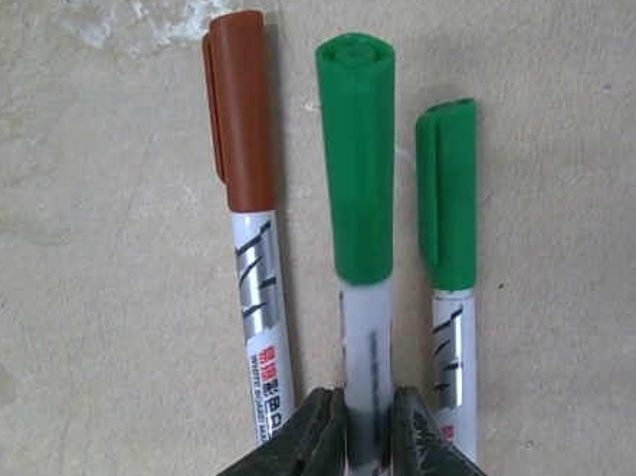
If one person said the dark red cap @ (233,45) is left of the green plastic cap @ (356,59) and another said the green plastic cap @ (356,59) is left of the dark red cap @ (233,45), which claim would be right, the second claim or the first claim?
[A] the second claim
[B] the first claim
[B] the first claim
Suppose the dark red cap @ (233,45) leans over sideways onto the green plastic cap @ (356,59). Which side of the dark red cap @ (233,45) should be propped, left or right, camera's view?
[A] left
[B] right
[B] right
